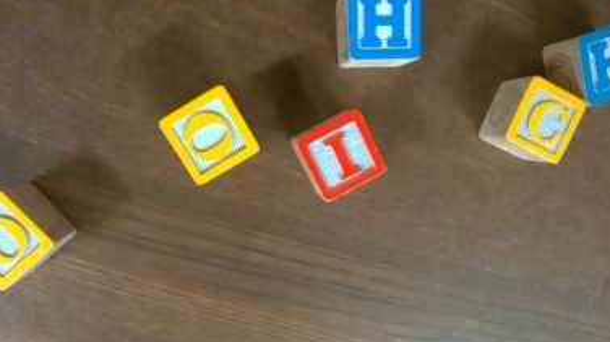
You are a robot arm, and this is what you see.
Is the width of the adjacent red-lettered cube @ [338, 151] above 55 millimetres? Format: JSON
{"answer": false}
